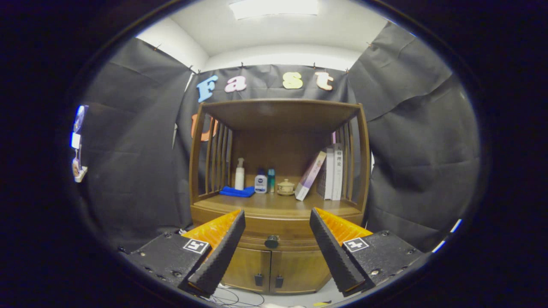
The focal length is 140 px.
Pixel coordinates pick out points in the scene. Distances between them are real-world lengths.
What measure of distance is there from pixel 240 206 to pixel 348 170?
16.84 inches

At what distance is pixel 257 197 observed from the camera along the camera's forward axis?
562 millimetres

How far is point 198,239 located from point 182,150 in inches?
49.82

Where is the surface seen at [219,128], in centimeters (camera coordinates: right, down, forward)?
(-26.6, -14.4, 58.2)

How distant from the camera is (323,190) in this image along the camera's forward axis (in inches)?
21.52

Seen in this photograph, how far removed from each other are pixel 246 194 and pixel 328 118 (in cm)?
48.7

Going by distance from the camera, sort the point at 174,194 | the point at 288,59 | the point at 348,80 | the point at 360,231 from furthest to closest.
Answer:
the point at 288,59 → the point at 348,80 → the point at 174,194 → the point at 360,231

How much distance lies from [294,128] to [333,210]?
45.3 cm

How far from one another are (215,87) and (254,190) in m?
1.231

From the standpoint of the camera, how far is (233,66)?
4.275 feet

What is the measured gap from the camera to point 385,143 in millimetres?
746

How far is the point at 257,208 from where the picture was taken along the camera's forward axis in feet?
1.376

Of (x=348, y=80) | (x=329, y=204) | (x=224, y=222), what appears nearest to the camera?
(x=224, y=222)

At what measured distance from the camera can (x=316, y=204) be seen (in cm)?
47.1

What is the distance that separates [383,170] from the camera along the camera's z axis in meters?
0.791

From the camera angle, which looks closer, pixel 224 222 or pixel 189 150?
pixel 224 222

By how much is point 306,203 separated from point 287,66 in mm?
1588

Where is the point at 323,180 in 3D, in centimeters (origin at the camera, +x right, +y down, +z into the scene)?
(19.7, 11.9, 56.8)

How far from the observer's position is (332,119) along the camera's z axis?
50.7 centimetres

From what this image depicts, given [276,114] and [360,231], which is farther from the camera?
[276,114]

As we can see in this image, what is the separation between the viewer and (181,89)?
3.363 feet

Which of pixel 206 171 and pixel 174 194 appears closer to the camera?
pixel 206 171

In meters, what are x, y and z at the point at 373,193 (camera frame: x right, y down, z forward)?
(0.732, 0.329, 0.822)
